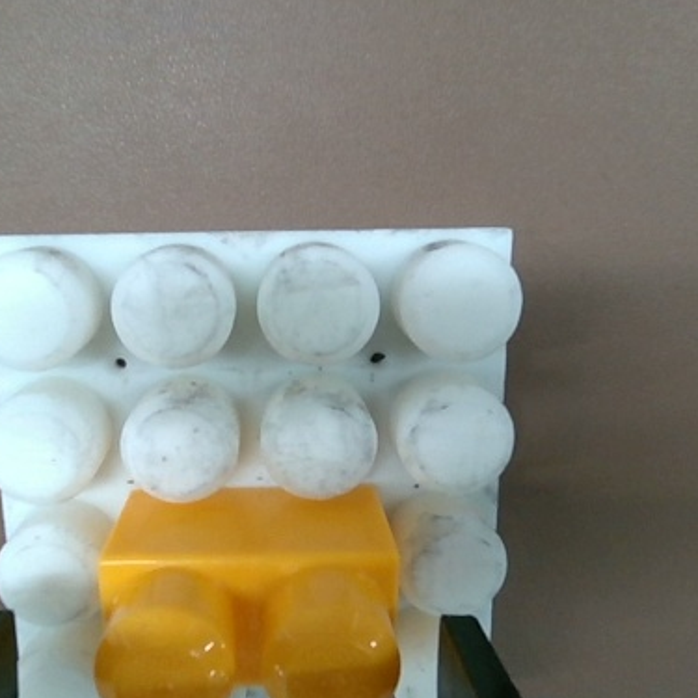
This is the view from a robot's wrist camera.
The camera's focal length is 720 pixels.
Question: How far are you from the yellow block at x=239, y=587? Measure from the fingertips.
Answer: 22mm

